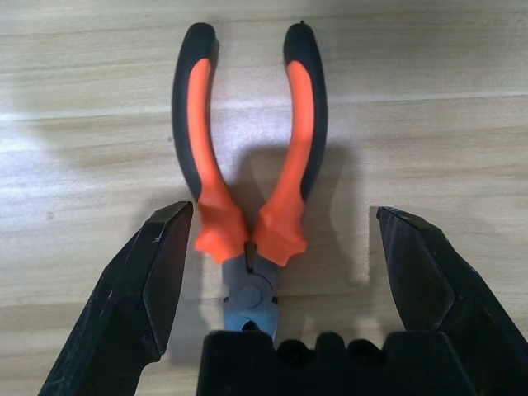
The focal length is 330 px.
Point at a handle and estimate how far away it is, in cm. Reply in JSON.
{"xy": [279, 239], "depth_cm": 12.6}
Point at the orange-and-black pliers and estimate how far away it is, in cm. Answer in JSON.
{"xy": [250, 305], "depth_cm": 12.3}
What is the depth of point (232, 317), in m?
0.123
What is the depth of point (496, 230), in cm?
13.3
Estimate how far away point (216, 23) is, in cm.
13.8
